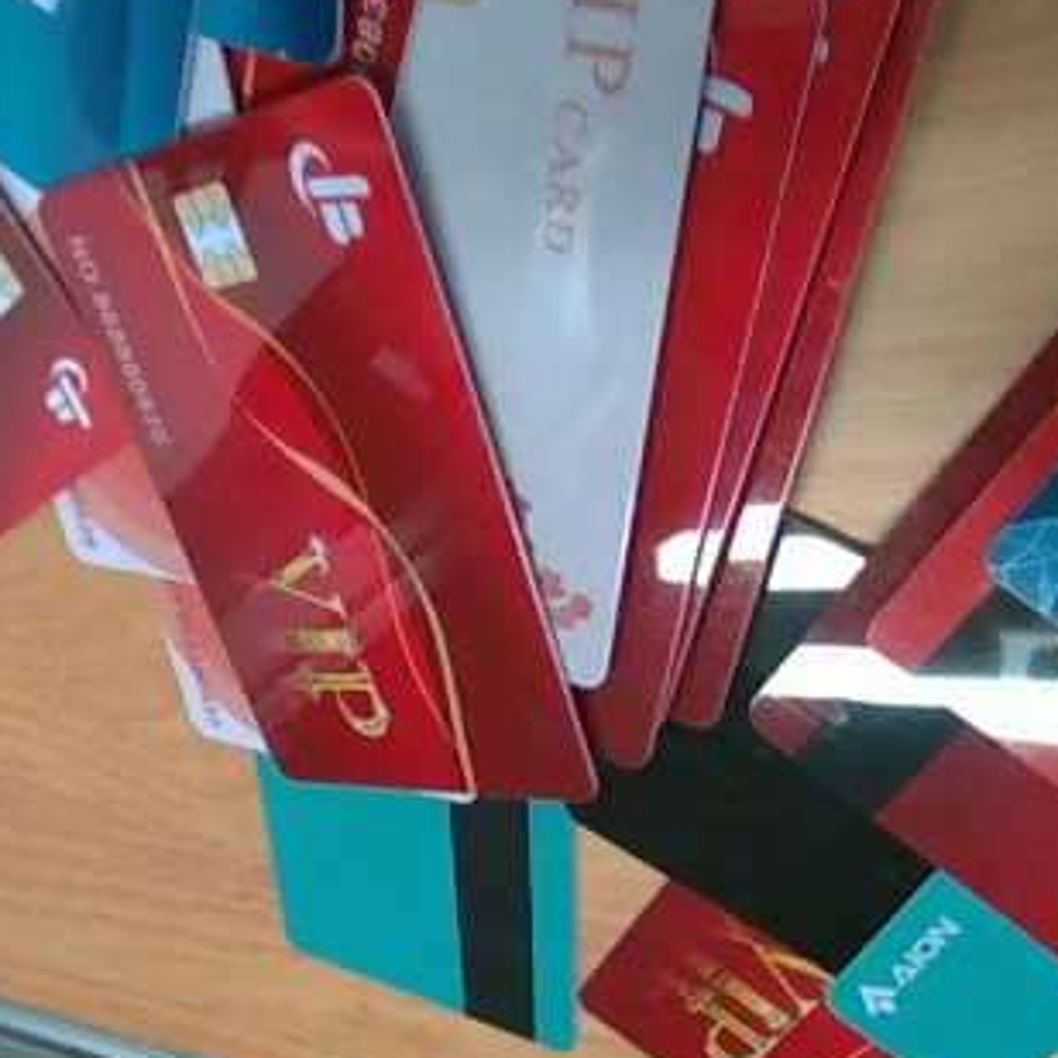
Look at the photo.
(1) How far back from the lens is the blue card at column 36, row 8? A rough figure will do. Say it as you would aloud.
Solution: One hundred fifty millimetres.
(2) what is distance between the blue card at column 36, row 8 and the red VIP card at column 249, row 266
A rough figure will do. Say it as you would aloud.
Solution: Thirty-seven millimetres.
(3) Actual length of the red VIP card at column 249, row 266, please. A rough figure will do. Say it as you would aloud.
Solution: Eighty-six millimetres.
